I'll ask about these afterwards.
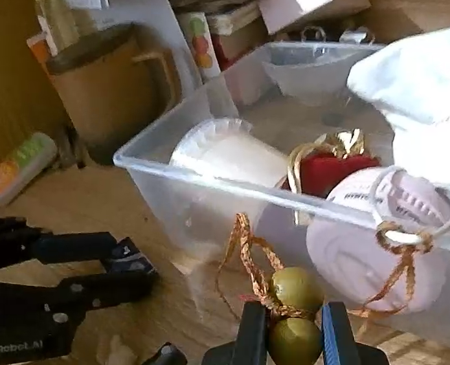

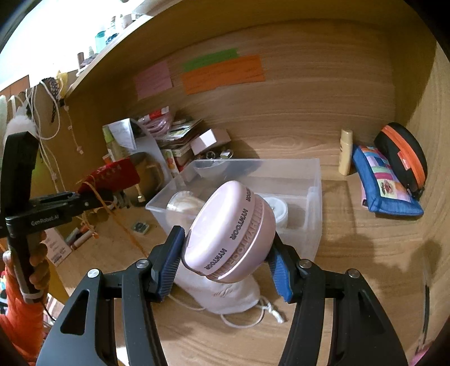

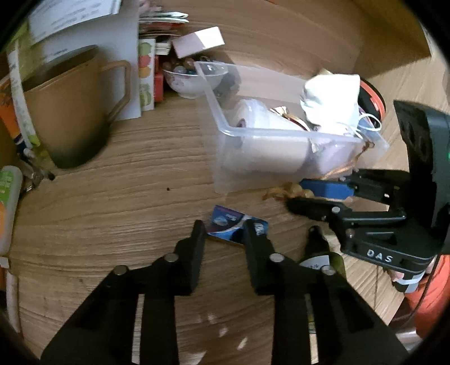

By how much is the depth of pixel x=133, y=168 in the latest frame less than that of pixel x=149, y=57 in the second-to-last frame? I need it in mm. 152
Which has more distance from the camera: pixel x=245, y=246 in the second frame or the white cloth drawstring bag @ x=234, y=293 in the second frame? white cloth drawstring bag @ x=234, y=293 in the second frame
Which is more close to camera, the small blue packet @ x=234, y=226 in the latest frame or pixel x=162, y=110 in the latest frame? small blue packet @ x=234, y=226 in the latest frame
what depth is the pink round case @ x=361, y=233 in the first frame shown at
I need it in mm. 137
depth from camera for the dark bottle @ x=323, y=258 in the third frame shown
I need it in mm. 99
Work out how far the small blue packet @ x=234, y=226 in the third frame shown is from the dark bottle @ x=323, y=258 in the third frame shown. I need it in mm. 70
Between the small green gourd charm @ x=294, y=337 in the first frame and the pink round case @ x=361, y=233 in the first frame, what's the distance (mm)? 51
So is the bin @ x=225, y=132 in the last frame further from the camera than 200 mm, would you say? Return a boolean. false
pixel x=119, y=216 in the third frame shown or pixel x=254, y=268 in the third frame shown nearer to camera pixel x=254, y=268 in the third frame shown
